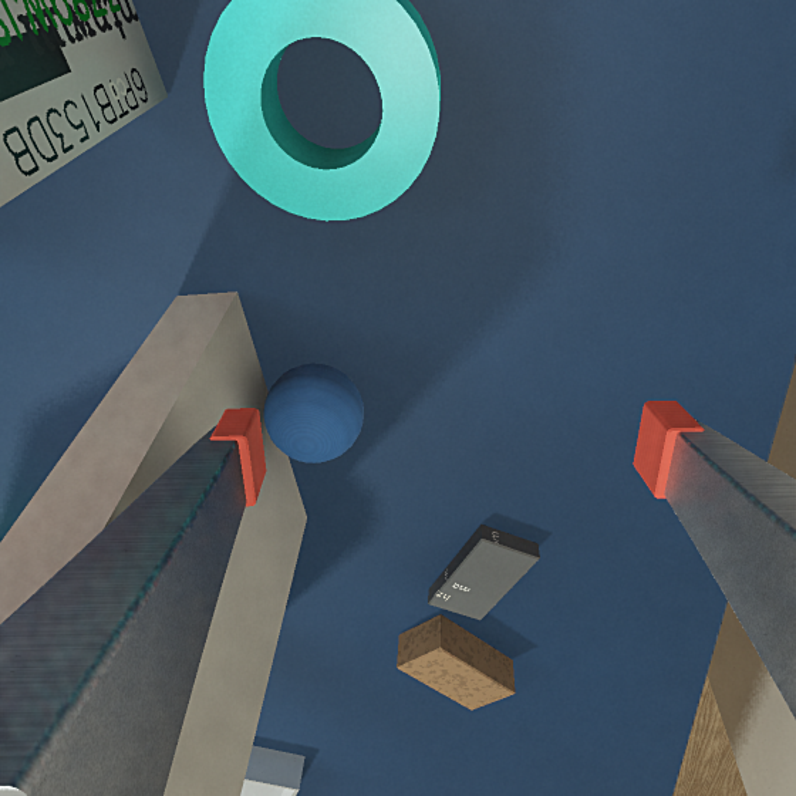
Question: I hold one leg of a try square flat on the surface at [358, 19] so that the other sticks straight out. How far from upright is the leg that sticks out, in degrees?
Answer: 0

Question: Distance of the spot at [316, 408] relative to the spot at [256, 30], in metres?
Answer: 0.11

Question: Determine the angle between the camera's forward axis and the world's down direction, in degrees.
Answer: 39

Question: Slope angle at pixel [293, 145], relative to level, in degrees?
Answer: 90

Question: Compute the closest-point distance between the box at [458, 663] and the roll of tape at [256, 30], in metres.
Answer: 0.23

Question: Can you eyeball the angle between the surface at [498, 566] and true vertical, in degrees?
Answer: 90

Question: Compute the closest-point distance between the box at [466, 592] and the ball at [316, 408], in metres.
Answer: 0.09

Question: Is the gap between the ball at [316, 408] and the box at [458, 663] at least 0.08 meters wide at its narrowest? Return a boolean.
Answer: True

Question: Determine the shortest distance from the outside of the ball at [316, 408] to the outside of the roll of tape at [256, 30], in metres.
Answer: 0.06

